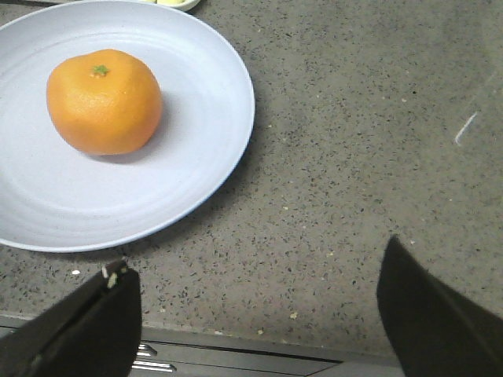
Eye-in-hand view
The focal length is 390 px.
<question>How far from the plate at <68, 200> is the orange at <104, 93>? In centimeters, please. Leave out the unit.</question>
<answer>8</answer>
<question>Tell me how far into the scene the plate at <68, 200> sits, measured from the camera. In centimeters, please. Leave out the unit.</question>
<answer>26</answer>
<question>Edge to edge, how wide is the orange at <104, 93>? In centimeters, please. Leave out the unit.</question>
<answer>7</answer>
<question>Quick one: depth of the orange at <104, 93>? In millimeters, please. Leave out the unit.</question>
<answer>237</answer>
